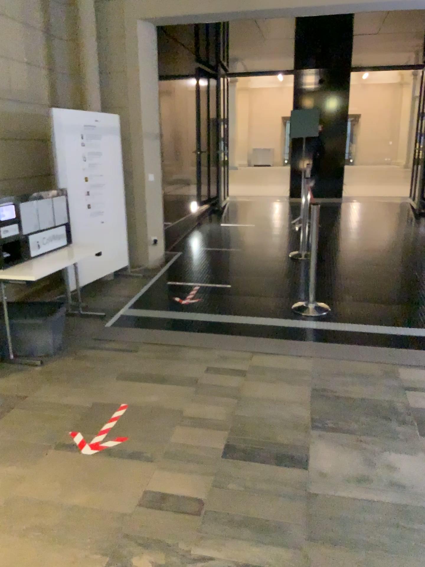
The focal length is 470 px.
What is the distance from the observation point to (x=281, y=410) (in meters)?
2.91

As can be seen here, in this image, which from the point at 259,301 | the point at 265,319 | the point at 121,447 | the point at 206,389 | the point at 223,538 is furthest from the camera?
the point at 259,301

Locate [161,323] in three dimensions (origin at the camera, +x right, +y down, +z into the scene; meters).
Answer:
(-0.45, 0.42, 4.29)

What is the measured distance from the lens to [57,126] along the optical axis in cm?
450

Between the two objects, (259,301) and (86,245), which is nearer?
(86,245)

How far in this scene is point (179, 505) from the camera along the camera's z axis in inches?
84.4

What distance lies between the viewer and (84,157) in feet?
15.6

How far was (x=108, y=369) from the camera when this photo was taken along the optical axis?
11.3ft

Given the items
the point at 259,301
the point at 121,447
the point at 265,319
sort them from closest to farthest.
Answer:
1. the point at 121,447
2. the point at 265,319
3. the point at 259,301

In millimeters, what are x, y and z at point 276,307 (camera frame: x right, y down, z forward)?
(649, 305, 4730)

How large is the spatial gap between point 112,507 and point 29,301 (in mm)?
2226

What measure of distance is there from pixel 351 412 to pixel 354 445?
338 millimetres

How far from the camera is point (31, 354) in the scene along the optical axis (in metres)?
3.65

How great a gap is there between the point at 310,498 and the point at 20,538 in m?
1.27

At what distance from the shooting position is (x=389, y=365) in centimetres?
346

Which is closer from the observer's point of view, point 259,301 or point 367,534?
point 367,534

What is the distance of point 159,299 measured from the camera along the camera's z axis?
16.0 ft

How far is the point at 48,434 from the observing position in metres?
2.68

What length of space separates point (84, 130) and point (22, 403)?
284 cm

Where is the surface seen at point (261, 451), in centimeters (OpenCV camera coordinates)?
(26, 92, 251)

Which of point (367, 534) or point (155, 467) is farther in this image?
point (155, 467)

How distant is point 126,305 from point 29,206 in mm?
1380

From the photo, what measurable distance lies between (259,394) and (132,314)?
1792 millimetres
